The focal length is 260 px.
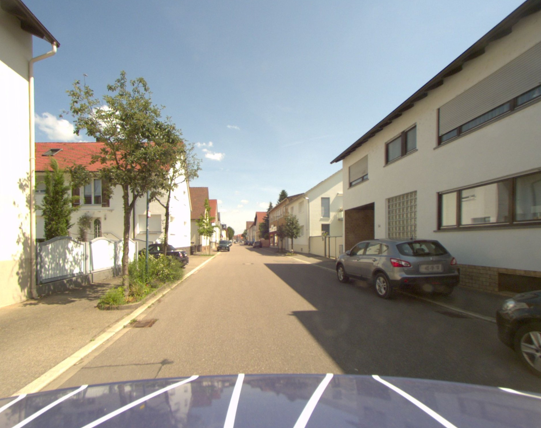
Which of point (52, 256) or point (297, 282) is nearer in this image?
point (52, 256)

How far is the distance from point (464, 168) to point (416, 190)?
6.85 ft

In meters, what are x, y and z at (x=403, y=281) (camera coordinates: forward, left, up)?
(6.55, -3.14, -1.64)

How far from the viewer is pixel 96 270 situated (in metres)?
8.66

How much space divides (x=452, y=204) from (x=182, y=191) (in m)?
18.8

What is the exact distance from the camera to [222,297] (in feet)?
24.2

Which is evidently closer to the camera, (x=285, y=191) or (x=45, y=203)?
(x=45, y=203)

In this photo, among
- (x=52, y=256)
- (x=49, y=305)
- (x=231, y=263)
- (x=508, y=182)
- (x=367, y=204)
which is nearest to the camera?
(x=49, y=305)

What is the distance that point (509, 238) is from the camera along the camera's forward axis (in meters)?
7.10

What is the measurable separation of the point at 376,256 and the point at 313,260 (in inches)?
476

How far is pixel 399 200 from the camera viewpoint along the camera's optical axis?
38.4 feet

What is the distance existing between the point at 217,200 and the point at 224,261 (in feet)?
110

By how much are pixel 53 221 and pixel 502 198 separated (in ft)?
49.9

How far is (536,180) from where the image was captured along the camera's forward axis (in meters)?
7.14

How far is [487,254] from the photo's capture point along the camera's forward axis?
299 inches

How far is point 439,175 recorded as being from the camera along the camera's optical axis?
9443 mm

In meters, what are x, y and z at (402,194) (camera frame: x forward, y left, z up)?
(11.38, -5.23, 0.69)

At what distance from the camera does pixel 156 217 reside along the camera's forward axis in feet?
57.7

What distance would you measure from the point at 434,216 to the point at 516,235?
8.76 ft

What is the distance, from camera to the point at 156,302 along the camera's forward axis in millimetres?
6662

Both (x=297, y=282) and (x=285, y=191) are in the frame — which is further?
(x=285, y=191)

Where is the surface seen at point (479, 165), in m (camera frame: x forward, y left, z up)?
(8.03, -5.62, 1.25)

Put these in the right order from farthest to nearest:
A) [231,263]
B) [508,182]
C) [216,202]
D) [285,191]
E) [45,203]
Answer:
1. [285,191]
2. [216,202]
3. [231,263]
4. [45,203]
5. [508,182]
